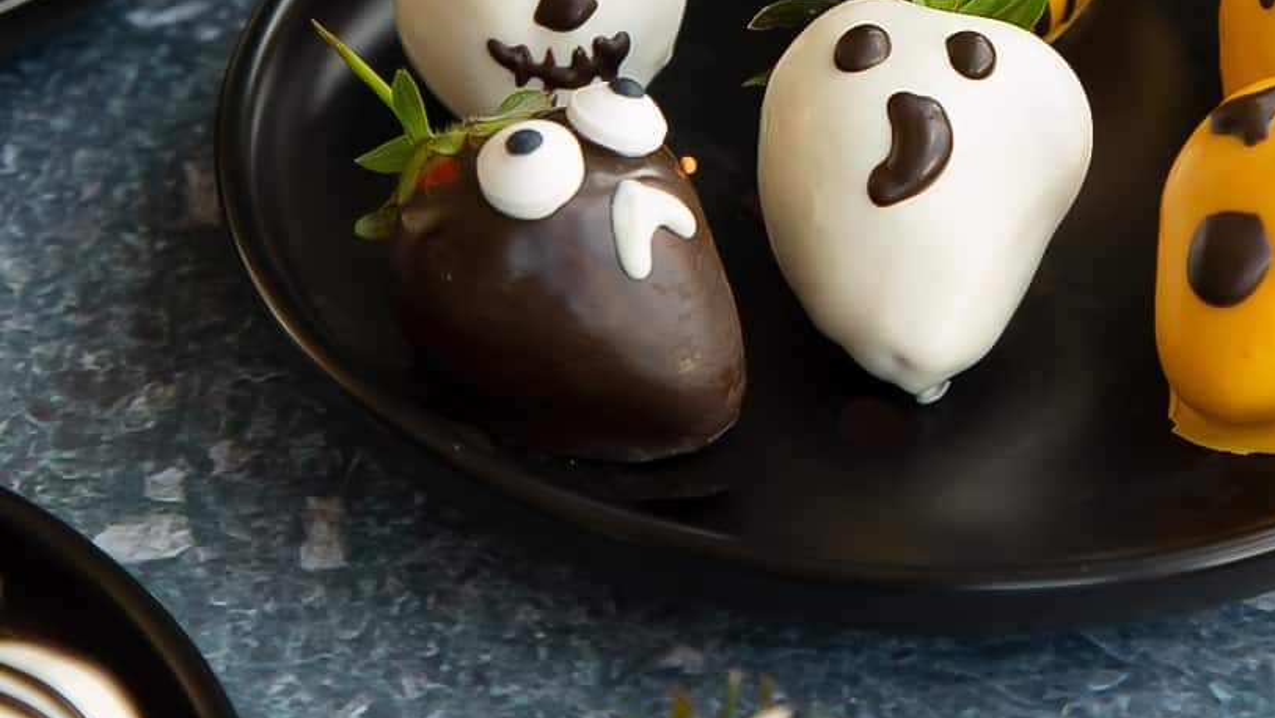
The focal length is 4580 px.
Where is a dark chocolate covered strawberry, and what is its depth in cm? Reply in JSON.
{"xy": [561, 267], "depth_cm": 51.3}
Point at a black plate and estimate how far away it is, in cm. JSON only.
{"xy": [1077, 349], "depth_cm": 54.7}
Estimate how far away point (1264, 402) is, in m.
0.523
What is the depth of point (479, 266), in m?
0.514
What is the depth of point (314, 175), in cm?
56.2
